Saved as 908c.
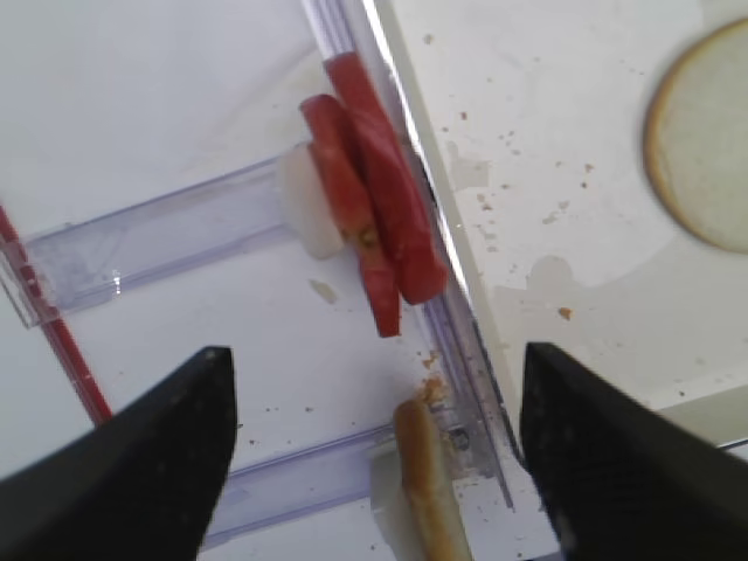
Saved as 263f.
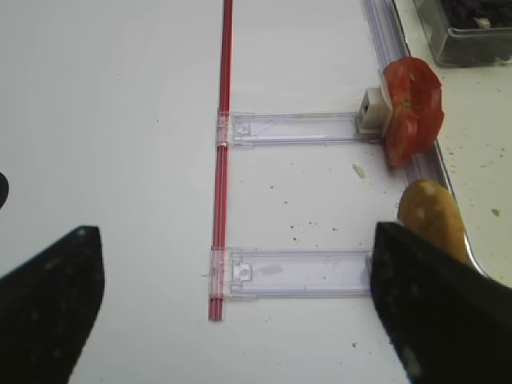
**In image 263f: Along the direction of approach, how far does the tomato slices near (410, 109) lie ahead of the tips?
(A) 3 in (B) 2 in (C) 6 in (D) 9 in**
D

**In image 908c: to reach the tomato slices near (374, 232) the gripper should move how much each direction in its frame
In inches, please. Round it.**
Left 0 in, then up 0 in, then forward 3 in.

